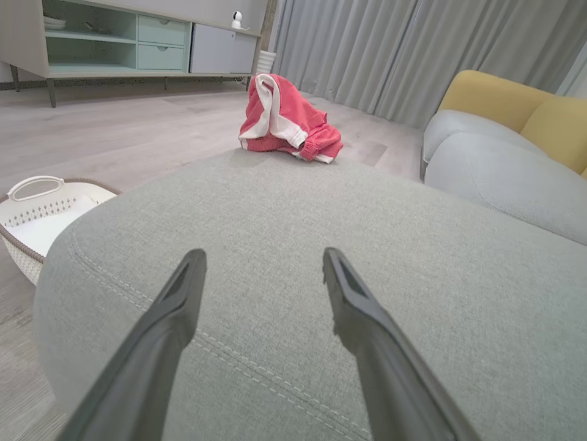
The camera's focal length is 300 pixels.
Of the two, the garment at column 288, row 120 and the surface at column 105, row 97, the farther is the surface at column 105, row 97.
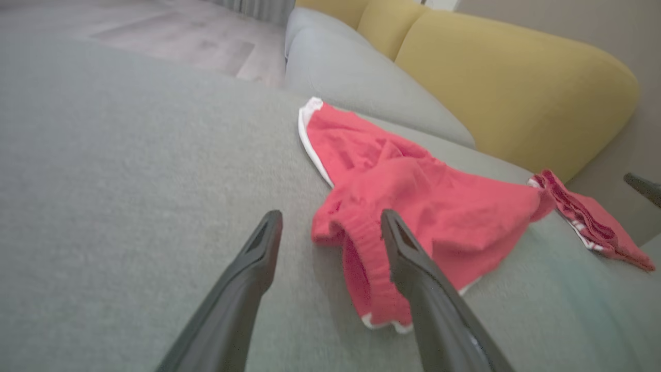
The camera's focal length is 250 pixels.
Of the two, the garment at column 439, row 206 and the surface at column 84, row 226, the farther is the garment at column 439, row 206.
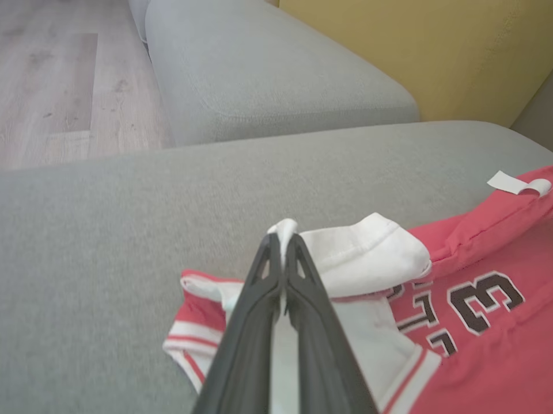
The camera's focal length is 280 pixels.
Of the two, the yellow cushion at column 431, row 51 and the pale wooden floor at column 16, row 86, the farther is the pale wooden floor.
